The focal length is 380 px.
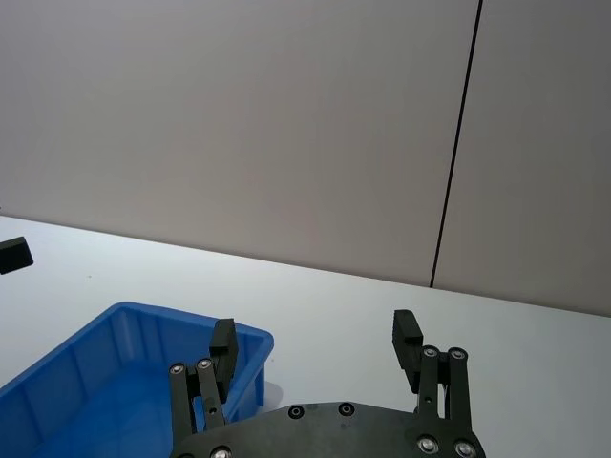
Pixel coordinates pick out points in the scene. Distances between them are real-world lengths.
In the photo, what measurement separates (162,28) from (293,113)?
235 millimetres

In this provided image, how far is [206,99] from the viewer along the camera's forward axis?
1.879 feet

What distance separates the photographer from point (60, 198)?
74.0 centimetres

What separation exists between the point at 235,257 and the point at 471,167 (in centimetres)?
39.3

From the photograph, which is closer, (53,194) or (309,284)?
(309,284)

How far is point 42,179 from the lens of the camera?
0.734 m

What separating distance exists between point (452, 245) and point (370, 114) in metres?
0.219

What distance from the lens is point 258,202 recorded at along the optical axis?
611mm

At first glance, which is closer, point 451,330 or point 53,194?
point 451,330

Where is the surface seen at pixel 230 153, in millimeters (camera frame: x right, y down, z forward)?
(-115, -121, 593)

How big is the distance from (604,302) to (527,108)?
0.285 m

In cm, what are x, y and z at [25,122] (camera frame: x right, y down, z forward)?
(-51.6, -19.8, 69.0)

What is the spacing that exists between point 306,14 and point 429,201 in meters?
0.299

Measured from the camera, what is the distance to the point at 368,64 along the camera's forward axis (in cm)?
48.7

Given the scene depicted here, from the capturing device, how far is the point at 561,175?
1.512 feet

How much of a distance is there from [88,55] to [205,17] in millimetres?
218

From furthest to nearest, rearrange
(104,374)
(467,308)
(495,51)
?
1. (467,308)
2. (495,51)
3. (104,374)

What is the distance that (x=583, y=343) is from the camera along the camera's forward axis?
0.453 meters

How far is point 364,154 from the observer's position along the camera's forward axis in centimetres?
53.0

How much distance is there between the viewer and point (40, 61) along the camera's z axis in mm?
630

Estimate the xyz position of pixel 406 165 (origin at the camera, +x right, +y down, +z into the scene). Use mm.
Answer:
(141, -88, 518)

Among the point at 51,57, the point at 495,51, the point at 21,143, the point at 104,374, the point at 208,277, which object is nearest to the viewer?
the point at 104,374

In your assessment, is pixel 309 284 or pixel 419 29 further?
pixel 309 284
